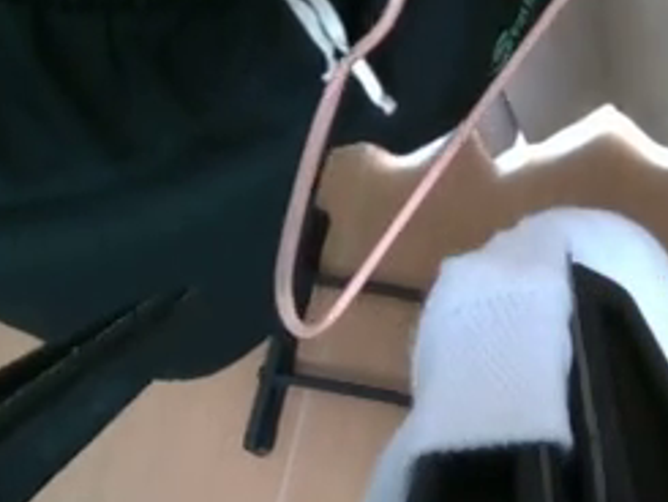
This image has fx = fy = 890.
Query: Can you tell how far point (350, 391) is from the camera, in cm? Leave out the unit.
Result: 137.4
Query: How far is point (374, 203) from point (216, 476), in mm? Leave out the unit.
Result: 507
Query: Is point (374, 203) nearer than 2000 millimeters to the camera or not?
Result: yes
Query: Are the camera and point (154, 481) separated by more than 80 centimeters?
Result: yes
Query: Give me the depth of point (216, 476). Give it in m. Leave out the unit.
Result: 1.419
